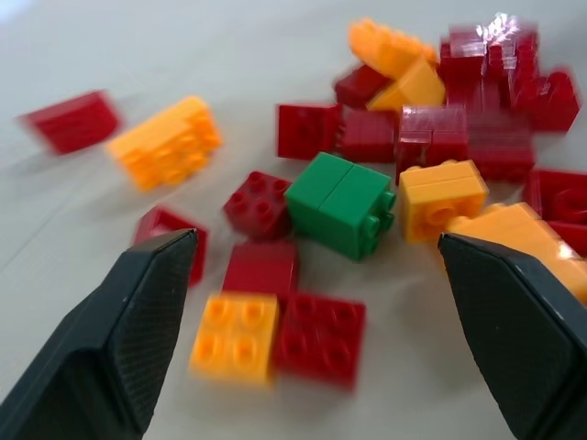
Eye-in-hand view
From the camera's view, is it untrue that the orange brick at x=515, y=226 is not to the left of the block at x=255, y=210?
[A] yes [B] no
B
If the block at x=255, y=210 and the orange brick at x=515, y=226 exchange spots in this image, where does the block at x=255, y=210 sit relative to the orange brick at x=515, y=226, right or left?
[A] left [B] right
B
